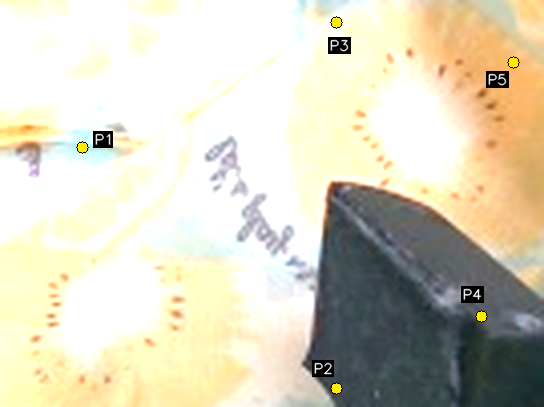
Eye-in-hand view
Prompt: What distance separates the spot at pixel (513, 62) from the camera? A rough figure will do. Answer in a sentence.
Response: Along the camera's viewing axis, the spot at pixel (513, 62) is 16 cm out.

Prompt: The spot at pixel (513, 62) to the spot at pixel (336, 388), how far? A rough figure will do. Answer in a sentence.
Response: As the crow flies, the spot at pixel (513, 62) to the spot at pixel (336, 388) is 7 cm.

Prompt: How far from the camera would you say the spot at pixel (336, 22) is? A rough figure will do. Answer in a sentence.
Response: From the viewpoint of this photo, the spot at pixel (336, 22) is 17 cm away.

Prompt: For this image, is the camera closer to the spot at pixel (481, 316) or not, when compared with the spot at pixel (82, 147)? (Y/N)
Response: Y

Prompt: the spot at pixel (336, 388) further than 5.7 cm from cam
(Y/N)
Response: Y

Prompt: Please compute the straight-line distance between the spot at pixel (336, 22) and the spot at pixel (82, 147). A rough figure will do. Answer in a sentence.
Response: The spot at pixel (336, 22) and the spot at pixel (82, 147) sit about 6 cm from each other.

